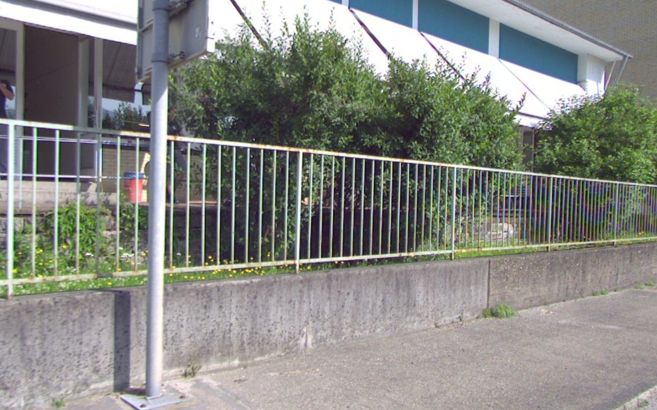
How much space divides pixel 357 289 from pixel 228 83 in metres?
2.96

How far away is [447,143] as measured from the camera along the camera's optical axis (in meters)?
8.23

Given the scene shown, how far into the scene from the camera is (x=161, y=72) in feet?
12.4

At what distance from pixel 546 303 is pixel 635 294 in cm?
240

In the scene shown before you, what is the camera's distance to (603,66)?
81.0 ft

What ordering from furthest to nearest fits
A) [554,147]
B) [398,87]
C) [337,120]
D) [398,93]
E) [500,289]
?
[554,147]
[398,87]
[398,93]
[500,289]
[337,120]

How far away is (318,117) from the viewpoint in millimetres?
7096

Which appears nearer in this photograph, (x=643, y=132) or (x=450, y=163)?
(x=450, y=163)

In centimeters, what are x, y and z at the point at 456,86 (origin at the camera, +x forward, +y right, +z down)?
(861, 180, -164)

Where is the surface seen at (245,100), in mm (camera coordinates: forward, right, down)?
(6884, -992, -1201)

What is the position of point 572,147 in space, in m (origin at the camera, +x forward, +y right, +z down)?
(14.30, 5.63, -1.30)

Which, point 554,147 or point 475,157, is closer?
point 475,157

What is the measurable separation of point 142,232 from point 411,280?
3228 mm

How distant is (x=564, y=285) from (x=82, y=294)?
6.84 metres

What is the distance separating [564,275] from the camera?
8.84 metres

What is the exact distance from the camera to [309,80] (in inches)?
259

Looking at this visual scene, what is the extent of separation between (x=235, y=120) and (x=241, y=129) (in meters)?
0.13

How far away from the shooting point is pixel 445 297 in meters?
6.72

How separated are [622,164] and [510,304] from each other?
757 centimetres

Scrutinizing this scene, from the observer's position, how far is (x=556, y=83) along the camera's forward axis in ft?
70.5

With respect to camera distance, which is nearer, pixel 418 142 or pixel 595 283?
pixel 418 142

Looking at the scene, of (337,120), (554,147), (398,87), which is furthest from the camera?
(554,147)

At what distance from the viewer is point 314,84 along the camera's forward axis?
6.69 m
